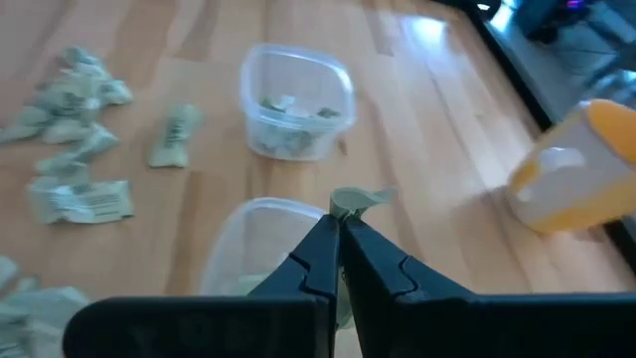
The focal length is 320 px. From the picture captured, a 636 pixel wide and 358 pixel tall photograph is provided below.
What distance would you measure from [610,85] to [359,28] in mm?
3209

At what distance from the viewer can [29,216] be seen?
191mm

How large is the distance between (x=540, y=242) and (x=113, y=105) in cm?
38.3

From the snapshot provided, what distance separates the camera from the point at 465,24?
53.9 centimetres

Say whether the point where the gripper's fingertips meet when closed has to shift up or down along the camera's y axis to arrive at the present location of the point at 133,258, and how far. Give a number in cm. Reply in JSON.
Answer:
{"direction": "down", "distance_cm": 3.0}

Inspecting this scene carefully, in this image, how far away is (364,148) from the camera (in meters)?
0.301

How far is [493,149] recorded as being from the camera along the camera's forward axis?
0.356 metres

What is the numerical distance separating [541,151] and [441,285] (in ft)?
0.864

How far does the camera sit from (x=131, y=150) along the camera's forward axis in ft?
0.769

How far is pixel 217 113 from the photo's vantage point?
0.910ft

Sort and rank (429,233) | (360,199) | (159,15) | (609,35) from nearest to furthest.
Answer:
(360,199) < (429,233) < (159,15) < (609,35)

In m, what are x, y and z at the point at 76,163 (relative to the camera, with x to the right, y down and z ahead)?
(-0.156, -0.009, 0.208)

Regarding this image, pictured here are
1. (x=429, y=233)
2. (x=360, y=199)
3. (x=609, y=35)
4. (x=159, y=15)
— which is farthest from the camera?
(x=609, y=35)

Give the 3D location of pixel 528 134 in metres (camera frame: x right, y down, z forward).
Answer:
(0.258, -0.052, 0.392)

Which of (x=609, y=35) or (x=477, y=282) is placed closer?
(x=477, y=282)

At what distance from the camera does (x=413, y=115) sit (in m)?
0.352

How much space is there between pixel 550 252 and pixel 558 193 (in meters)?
0.069

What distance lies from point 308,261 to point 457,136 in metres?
0.325

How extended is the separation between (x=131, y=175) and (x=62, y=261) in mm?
66

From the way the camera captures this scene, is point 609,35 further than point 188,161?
Yes

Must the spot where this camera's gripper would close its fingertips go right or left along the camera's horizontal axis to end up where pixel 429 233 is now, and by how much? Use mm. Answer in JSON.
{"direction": "right", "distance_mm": 82}

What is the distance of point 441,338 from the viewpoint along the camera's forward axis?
0.138ft

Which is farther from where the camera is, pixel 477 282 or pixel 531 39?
pixel 531 39

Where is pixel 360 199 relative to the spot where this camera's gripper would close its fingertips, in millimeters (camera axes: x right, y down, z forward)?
(4, -11, 2)

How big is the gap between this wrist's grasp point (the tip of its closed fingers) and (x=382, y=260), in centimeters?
3.6

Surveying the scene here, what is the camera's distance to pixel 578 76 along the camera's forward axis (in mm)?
2685

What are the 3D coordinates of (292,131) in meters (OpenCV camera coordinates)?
(-0.017, -0.032, 0.228)
